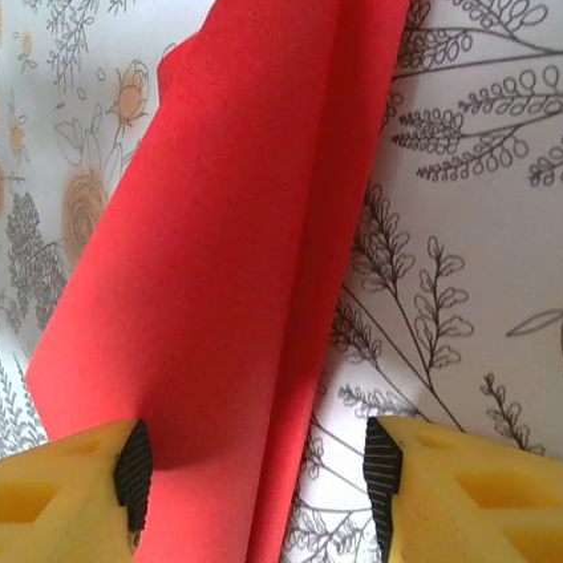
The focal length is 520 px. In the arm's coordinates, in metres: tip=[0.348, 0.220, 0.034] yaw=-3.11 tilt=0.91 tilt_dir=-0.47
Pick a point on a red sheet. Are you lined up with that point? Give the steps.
Red sheet: at (190, 323)
Where the gripper would land if it went straight down: (335, 410)
Offset right in the picture ≈ -0.010 m
Offset up in the picture ≈ 0.020 m
Picture right, in the arm's axes = (cos(yaw), sin(yaw)) = (cos(-3.11), sin(-3.11)) = (-1.000, -0.032)
Picture up, in the arm's axes = (-sin(yaw), cos(yaw)) = (0.032, -1.000)
Move = offset right × picture right + offset up × picture up = -0.010 × (-1.000, -0.032) + 0.020 × (0.032, -1.000) = (0.011, -0.020) m
New position = tip + move = (0.348, 0.220) + (0.011, -0.020) = (0.359, 0.200) m
Length of the move = √(0.011² + (-0.020)²) = 0.023 m
Lined up (within 0.02 m)? 0.023 ≥ 0.02, so no
